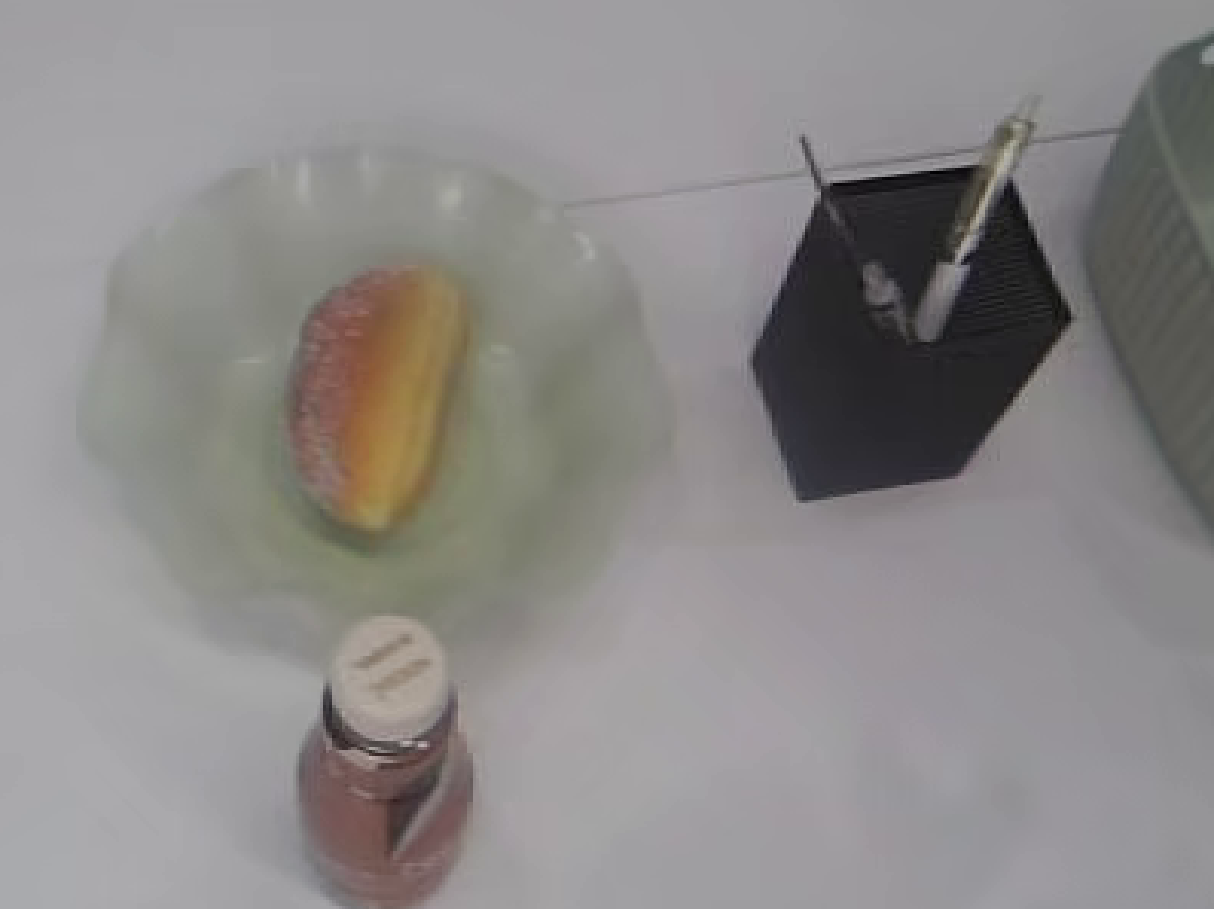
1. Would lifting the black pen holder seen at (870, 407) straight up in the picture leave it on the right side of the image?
yes
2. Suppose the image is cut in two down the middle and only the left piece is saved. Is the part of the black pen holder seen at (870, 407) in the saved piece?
no
